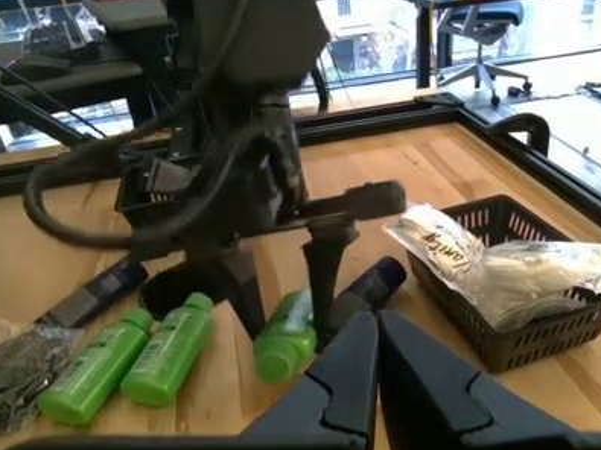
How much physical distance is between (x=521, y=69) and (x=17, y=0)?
3.40 m

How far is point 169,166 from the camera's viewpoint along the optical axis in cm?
56.9

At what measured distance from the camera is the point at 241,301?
1.092 ft

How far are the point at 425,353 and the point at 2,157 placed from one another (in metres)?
0.86

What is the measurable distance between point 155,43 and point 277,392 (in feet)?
2.81

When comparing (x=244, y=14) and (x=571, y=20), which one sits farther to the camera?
(x=571, y=20)

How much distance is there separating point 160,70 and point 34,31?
0.47 metres

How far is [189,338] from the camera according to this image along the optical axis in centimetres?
36.9

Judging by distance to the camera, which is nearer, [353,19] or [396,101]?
[396,101]

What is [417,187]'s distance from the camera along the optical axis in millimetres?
576

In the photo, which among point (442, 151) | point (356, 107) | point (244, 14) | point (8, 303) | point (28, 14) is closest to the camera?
point (244, 14)

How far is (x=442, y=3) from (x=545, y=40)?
182.4 centimetres

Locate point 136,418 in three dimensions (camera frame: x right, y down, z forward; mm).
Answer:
(-110, 131, 335)

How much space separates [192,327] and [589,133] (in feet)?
9.51

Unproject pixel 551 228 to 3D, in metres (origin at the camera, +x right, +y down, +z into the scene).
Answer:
(0.199, 0.003, 0.378)

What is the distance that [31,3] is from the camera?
3.30 meters

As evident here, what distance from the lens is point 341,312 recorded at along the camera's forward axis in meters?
0.38

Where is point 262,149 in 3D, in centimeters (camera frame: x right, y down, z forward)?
(-2.0, -4.1, 27.5)

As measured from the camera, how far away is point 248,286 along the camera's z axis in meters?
0.34

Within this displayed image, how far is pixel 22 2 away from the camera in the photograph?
10.799 feet

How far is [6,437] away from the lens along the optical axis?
33.4 cm

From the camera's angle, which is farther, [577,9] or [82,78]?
[577,9]

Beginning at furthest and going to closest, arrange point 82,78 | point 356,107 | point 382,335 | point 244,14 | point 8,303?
point 82,78, point 356,107, point 8,303, point 244,14, point 382,335
